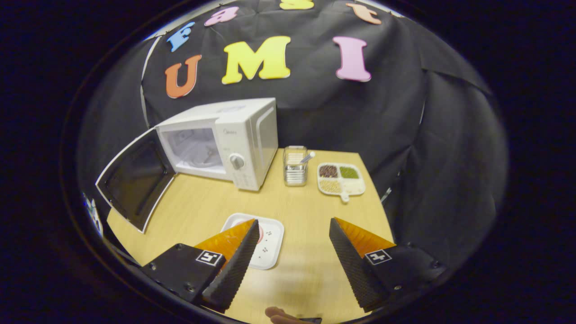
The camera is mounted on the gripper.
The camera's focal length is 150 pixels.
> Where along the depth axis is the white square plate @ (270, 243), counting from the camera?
roughly 11.9 inches
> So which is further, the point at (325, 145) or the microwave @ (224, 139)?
the point at (325, 145)
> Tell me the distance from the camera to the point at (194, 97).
roughly 23.9 inches
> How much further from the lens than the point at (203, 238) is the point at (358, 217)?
roughly 2.8 inches
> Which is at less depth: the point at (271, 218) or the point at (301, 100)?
the point at (271, 218)
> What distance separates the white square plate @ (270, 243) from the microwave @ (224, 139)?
roughly 12.3 inches
